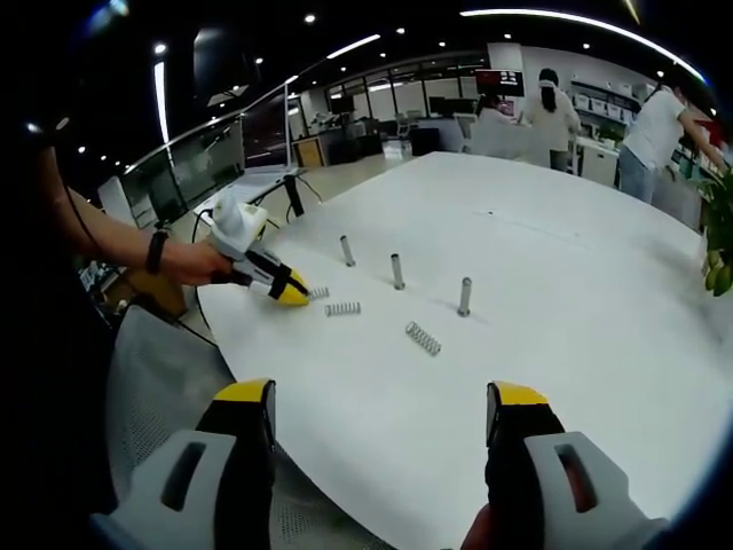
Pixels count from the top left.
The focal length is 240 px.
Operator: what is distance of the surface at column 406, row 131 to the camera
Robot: about 469.4 cm
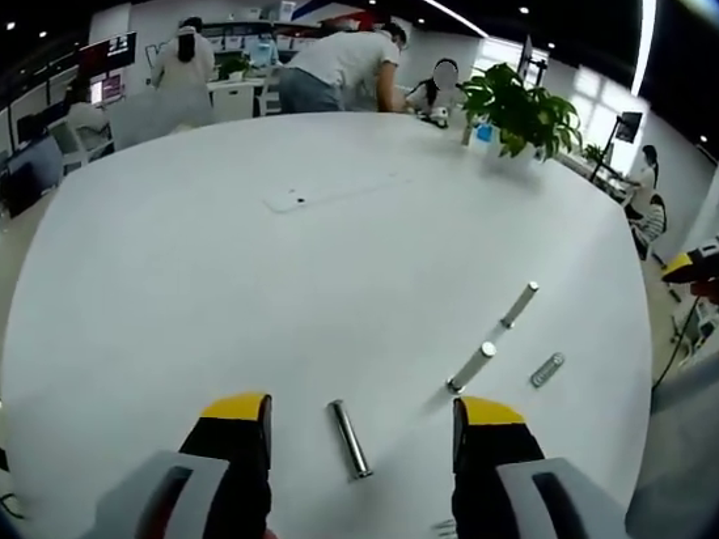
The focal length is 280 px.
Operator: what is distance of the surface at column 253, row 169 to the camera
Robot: about 45.5 cm
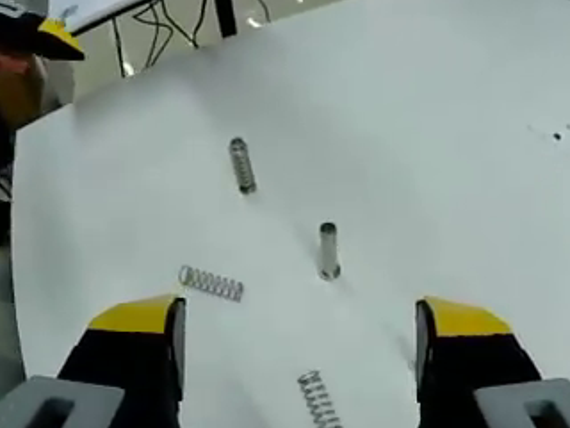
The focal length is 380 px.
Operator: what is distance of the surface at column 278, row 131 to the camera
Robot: about 40.8 cm
